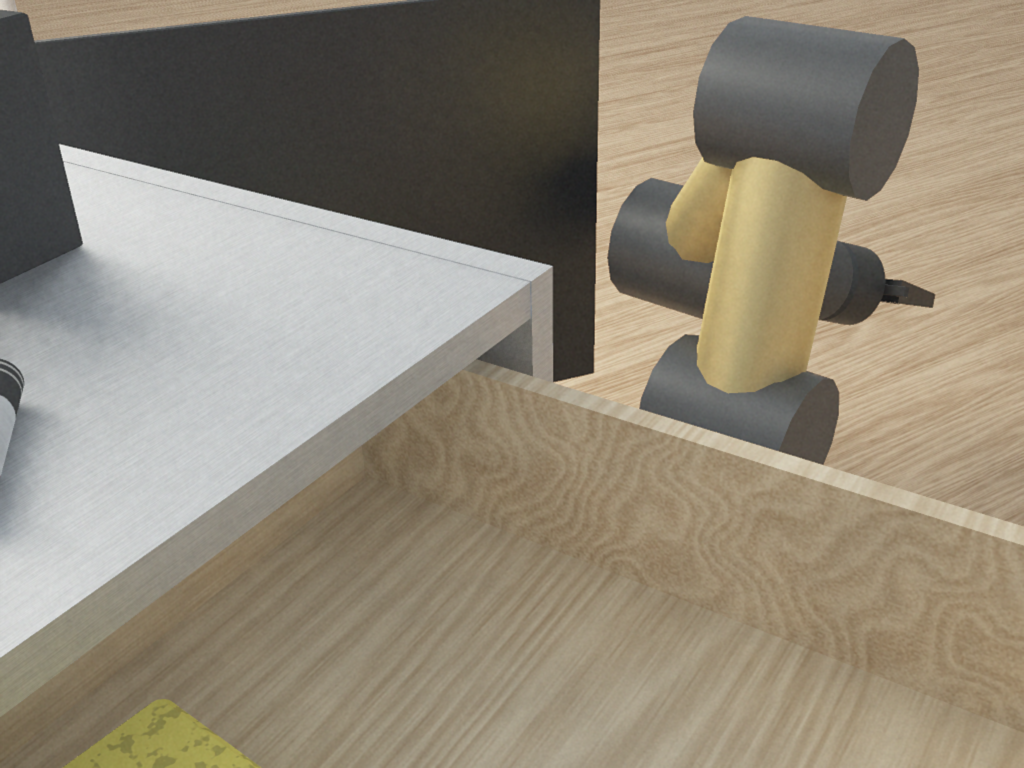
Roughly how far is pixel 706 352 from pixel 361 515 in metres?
0.422

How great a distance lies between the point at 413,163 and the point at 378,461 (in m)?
0.523

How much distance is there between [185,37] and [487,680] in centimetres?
60.4

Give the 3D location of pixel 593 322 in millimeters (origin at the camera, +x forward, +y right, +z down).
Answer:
(1032, 76, -57)

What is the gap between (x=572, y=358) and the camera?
104.3 centimetres

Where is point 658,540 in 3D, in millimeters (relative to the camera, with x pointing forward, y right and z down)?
(349, 46, 49)

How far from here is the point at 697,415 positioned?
764 mm

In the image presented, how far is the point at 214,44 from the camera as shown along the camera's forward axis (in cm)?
79.0

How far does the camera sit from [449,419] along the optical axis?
0.378 meters

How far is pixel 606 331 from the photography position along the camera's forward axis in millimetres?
1327

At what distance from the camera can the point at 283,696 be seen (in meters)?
0.324

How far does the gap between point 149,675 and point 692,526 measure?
170 mm

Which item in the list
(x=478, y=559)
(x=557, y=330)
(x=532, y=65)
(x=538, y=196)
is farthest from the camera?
(x=557, y=330)

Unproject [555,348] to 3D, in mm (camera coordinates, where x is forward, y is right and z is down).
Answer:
(1030, 40, -33)

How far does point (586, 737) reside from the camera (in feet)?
1.011

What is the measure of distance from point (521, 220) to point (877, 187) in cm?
32.7

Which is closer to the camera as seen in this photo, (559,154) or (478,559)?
(478,559)

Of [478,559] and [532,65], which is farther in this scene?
[532,65]

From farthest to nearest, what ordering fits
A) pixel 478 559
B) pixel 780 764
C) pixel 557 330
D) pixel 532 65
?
pixel 557 330 > pixel 532 65 > pixel 478 559 > pixel 780 764

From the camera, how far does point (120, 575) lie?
23.6cm

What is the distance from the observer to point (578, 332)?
103.1cm

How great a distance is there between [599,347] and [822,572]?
3.211 feet
